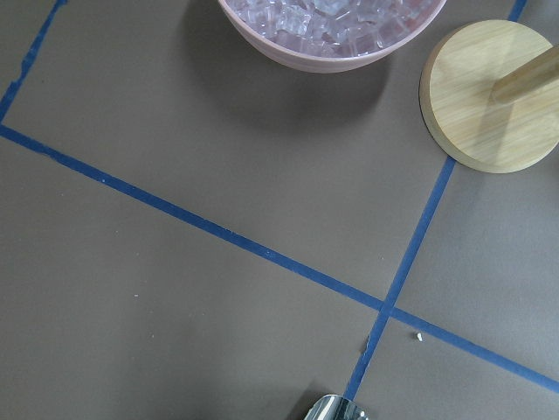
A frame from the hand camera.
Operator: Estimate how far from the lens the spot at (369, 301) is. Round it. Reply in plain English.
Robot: From the look of it, the spot at (369, 301) is 38 centimetres from the camera.
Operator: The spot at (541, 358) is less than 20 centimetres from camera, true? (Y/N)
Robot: N.
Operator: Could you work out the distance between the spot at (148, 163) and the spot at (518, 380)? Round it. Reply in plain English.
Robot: The distance from the spot at (148, 163) to the spot at (518, 380) is 40 centimetres.
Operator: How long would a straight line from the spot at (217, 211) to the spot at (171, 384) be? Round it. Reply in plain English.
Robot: The distance separating the spot at (217, 211) and the spot at (171, 384) is roughly 16 centimetres.
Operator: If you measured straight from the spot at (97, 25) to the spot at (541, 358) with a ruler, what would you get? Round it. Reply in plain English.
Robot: Going straight from the spot at (97, 25) to the spot at (541, 358) covers 53 centimetres.
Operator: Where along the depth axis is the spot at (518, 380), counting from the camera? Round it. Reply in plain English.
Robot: From the viewpoint of this photo, the spot at (518, 380) is 38 centimetres away.
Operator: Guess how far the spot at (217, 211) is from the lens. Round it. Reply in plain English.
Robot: The spot at (217, 211) is at a depth of 37 centimetres.
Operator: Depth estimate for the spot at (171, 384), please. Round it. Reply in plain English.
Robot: The image puts the spot at (171, 384) at a depth of 36 centimetres.
